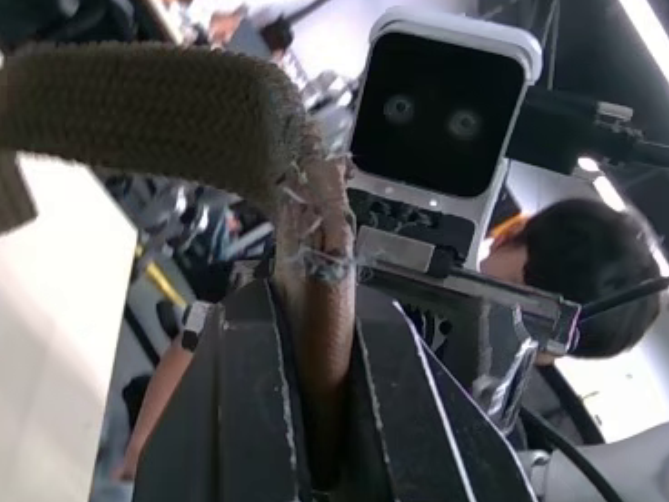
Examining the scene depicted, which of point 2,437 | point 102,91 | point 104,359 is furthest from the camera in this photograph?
point 104,359

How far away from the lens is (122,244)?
555 millimetres

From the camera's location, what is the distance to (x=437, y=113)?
199 millimetres

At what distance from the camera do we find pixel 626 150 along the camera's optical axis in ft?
0.658

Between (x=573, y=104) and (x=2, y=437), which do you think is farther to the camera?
(x=2, y=437)

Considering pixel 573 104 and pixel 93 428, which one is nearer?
pixel 573 104

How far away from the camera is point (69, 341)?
0.392 meters

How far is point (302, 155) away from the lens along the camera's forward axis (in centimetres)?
8.6

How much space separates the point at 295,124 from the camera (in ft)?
0.301

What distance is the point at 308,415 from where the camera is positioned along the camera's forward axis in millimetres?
72

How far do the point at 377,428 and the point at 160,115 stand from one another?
2.47 inches

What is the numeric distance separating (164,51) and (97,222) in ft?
1.472

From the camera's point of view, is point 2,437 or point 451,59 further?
point 2,437

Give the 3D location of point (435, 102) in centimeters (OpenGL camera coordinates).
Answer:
(2.6, 4.0, -19.8)

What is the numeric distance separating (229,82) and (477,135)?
0.364ft

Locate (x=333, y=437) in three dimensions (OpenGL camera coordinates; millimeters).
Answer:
(0, -19, -72)

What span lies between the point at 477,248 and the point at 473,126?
33mm

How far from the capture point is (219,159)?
0.329ft

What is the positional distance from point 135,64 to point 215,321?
2.11 inches

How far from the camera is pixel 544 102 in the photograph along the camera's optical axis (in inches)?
7.81

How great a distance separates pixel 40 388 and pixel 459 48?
25.9 centimetres

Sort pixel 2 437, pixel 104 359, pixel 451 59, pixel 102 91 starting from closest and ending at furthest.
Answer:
1. pixel 102 91
2. pixel 451 59
3. pixel 2 437
4. pixel 104 359

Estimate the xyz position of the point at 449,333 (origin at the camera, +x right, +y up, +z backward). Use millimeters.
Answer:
(27, -20, -182)
